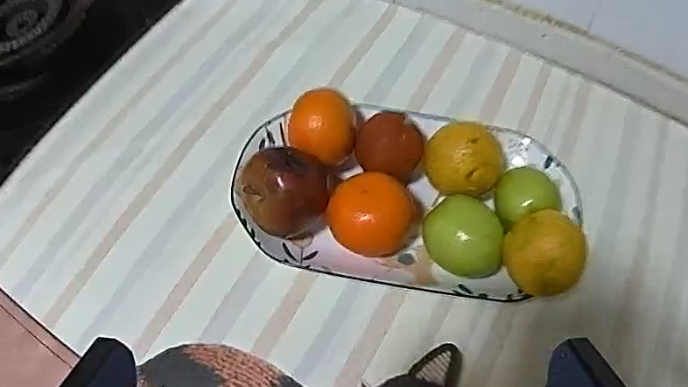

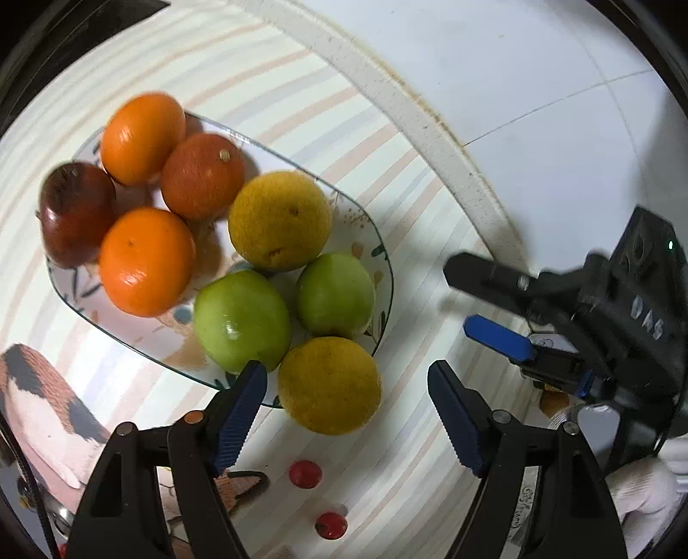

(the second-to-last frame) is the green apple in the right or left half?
right

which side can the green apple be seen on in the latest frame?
left

